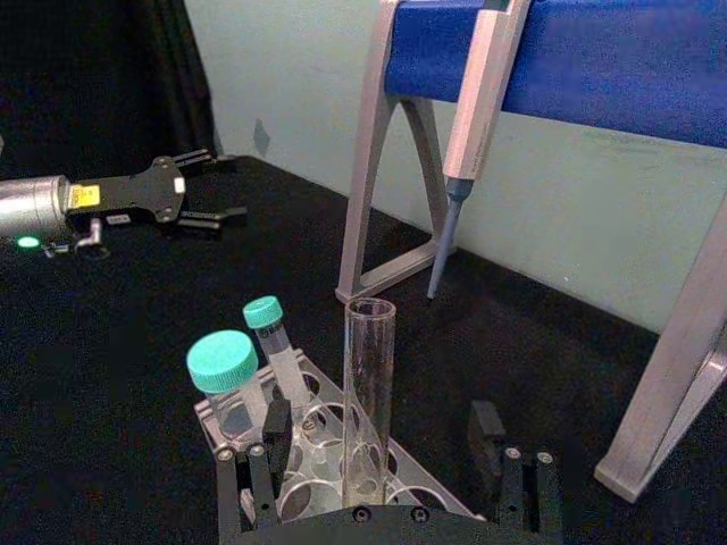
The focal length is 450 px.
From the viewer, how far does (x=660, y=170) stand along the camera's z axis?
354 mm

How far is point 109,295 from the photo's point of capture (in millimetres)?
511

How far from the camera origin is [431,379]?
0.371m

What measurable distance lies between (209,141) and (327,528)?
1034 mm

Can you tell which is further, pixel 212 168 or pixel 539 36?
pixel 212 168

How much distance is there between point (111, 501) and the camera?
11.71 inches

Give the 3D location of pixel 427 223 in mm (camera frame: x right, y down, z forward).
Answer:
(89, -66, 596)

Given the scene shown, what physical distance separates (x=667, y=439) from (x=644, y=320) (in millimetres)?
147

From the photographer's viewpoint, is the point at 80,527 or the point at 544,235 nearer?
the point at 80,527

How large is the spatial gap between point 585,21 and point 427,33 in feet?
0.399

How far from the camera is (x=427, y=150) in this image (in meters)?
0.450

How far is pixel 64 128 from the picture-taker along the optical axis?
0.847 meters

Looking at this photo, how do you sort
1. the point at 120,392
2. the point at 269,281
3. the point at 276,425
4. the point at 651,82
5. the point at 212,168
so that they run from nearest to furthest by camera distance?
1. the point at 276,425
2. the point at 651,82
3. the point at 120,392
4. the point at 212,168
5. the point at 269,281

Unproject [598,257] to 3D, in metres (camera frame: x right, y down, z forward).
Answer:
(0.226, -0.015, 0.424)

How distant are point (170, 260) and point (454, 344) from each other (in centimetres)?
37.7

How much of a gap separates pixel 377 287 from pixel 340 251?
10.6 centimetres

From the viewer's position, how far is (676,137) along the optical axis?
0.227 meters

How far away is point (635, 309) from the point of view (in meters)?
0.415

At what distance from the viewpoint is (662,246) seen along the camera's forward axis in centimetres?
37.5

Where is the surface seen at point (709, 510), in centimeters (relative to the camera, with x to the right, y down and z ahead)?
(21.0, 14.3, 26.8)

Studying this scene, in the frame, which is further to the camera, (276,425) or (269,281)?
(269,281)

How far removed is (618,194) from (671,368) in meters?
0.195

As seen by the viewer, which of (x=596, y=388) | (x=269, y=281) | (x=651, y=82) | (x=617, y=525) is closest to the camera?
(x=651, y=82)
